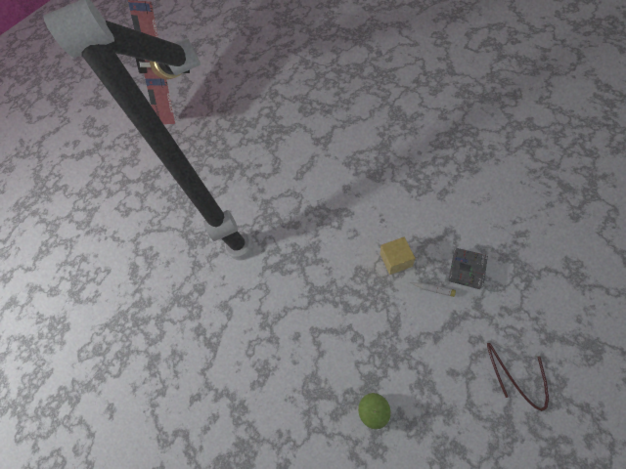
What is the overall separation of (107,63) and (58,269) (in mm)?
733

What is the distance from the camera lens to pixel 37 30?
1546mm

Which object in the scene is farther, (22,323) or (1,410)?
(22,323)

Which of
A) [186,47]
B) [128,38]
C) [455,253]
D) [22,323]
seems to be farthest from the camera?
[22,323]

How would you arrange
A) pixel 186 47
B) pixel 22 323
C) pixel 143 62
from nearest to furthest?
pixel 186 47, pixel 143 62, pixel 22 323

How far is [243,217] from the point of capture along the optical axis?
0.915 metres

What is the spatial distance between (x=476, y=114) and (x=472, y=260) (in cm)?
47.2

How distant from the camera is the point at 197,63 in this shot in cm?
67.9

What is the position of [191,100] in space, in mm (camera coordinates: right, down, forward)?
(-438, -484, 1162)

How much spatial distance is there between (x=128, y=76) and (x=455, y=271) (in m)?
0.725

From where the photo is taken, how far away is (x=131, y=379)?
76.8cm

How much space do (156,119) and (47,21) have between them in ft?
0.559

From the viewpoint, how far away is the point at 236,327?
0.783 meters

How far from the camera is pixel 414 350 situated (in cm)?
70.1

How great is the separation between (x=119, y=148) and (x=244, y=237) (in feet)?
2.078

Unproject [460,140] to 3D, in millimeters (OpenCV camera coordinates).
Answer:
(416, -267, 914)

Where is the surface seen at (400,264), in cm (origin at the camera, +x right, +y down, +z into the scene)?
(19.8, 6.8, 73.2)

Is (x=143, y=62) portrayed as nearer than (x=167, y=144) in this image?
No

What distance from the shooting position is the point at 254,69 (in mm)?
1180

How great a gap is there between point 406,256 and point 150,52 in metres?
0.639

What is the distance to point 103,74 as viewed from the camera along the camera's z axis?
47.3 cm

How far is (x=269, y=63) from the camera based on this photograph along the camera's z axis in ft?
3.883
